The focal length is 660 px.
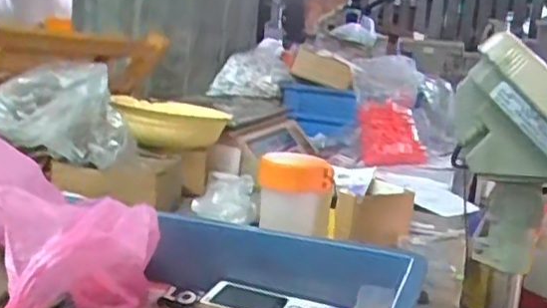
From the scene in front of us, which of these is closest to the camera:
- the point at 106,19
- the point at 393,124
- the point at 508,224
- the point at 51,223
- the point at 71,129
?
the point at 51,223

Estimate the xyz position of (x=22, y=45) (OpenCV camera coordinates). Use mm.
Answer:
(-457, -198, 1214)

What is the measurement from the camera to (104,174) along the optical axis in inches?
32.79

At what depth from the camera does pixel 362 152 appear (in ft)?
4.384

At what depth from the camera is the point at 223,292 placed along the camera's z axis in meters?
0.606

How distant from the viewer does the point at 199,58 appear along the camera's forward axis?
154.8cm

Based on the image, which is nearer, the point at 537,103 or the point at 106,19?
the point at 537,103

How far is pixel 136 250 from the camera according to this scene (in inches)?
19.22

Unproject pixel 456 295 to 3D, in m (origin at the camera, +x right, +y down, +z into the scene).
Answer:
(0.196, 0.151, 0.704)

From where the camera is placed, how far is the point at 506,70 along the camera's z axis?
1.959ft

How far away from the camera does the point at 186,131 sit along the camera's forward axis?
3.343 ft

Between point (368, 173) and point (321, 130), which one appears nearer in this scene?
point (368, 173)

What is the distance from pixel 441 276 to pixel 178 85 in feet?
3.219

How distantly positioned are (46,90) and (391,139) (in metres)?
0.700

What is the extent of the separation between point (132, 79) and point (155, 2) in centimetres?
17.5

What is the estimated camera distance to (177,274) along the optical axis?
2.126 feet

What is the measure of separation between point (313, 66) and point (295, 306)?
1.114 metres

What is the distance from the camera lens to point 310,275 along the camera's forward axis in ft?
1.941

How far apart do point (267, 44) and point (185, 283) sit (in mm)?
1111

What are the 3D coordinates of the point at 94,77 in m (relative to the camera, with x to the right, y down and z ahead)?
(-0.230, -0.098, 0.852)

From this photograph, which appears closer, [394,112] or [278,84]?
[394,112]

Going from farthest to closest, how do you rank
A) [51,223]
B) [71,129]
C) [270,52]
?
[270,52] → [71,129] → [51,223]

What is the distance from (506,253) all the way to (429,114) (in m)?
1.022
